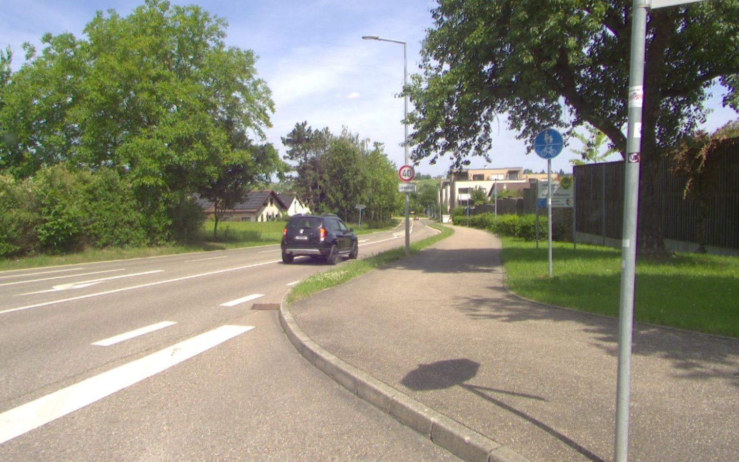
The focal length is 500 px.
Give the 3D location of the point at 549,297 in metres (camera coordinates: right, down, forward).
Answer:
(2.65, 0.94, 7.82)

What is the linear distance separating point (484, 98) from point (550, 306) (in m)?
5.85

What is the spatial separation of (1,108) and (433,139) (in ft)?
72.7

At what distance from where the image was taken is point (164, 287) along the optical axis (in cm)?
1066

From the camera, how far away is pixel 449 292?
903 cm

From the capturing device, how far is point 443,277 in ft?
38.0

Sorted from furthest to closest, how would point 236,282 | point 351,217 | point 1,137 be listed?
point 351,217
point 1,137
point 236,282

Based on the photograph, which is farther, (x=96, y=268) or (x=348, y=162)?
(x=348, y=162)

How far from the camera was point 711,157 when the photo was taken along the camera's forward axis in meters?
16.1

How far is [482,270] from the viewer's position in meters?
12.9

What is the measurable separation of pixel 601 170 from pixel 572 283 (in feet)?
50.3

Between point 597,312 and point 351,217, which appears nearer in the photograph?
point 597,312

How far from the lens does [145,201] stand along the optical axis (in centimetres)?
2129

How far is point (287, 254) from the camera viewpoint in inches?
645

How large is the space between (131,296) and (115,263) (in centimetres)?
788

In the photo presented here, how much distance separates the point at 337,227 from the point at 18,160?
57.0ft

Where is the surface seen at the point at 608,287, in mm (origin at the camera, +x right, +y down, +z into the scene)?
(3952, 895, 8857)

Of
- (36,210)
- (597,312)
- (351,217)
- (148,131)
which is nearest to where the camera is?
(597,312)

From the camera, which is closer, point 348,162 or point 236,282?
point 236,282

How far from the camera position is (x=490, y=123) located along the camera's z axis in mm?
13888

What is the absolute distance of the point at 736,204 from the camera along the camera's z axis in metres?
15.3

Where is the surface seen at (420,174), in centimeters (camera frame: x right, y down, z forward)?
(179, -196, 1840)

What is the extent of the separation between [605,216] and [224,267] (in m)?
16.4
